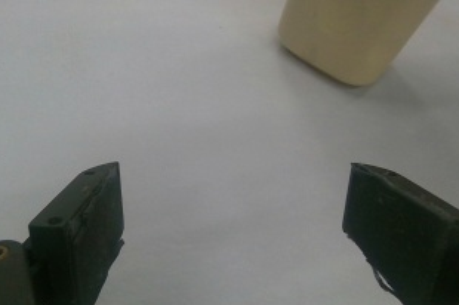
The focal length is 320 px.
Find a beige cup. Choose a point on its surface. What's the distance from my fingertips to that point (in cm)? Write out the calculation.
Where the fingertips would meet: pixel (229, 183), depth ~ 11.2 cm
Beige cup: pixel (348, 34), depth ~ 20.1 cm
Forward = object depth - fingertip depth = 20.1 - 11.2 = 8.9 cm
Right of the fingertips ~ 8.3 cm
Down from the fingertips ~ -9.2 cm
Distance = sqrt(forward**2 + right**2 + down**2) = sqrt(8.9**2 + 8.3**2 + (-9.2)**2) = 15.3 cm
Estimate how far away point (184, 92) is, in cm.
20.3
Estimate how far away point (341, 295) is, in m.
0.145
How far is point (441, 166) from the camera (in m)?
0.202
